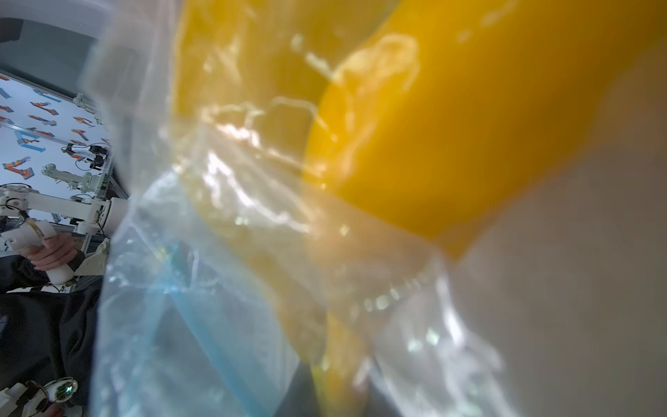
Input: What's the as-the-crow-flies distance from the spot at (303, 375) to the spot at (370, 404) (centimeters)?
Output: ~2.1 cm
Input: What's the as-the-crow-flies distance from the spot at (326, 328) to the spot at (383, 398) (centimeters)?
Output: ~5.4 cm
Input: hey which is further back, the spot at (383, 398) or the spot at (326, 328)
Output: The spot at (326, 328)
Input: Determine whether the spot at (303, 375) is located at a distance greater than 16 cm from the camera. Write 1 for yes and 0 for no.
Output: 0
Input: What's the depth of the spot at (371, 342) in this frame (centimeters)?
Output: ~11.2 cm
